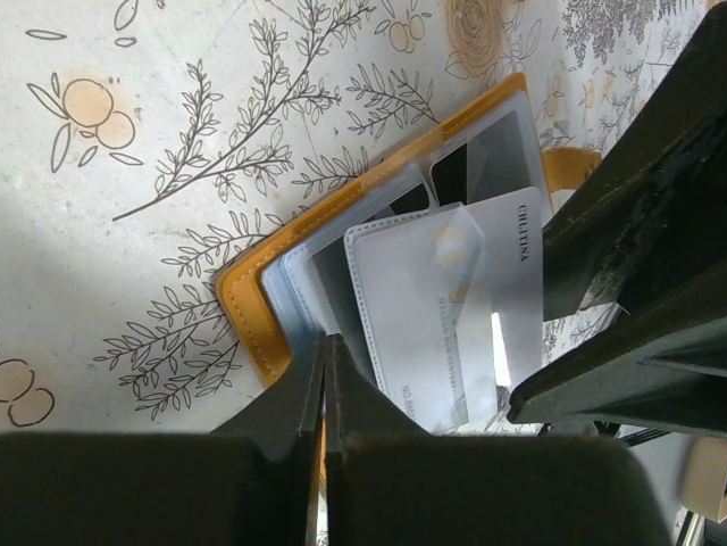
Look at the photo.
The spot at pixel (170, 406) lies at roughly 124 mm from the camera.
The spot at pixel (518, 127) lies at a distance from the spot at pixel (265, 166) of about 129 mm.
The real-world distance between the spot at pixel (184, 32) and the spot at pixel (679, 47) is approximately 413 mm.
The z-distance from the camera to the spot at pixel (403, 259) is 139 mm.
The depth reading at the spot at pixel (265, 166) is 135 mm.
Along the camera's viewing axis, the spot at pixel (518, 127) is 216 mm out.
